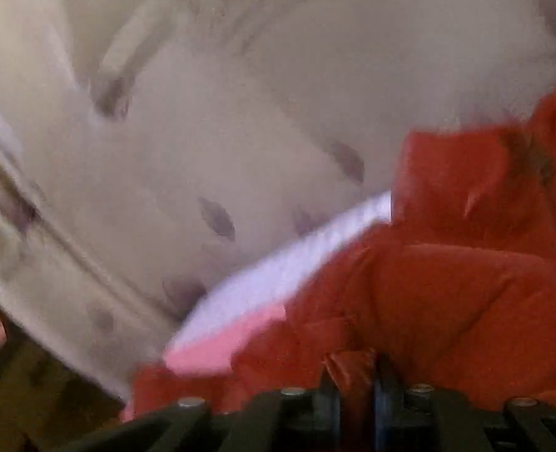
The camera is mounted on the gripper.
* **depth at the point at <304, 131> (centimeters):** 49.3
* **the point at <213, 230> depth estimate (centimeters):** 66.8
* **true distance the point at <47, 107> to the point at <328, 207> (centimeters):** 42.0
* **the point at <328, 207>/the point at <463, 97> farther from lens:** point at <328, 207>
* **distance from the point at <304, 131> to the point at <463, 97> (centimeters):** 17.2
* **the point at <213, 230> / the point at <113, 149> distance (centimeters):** 18.6
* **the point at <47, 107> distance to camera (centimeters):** 59.4
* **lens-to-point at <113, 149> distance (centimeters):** 62.6
